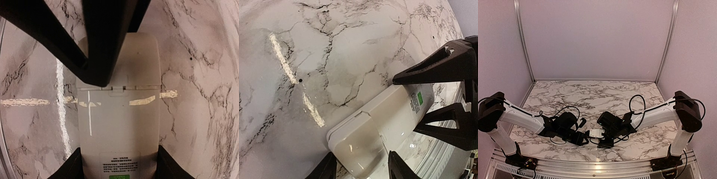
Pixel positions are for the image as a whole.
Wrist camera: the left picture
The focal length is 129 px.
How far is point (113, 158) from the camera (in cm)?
7.8
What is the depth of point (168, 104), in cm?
10.2
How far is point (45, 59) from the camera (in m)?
0.094
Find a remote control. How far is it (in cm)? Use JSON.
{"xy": [119, 123], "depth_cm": 7.8}
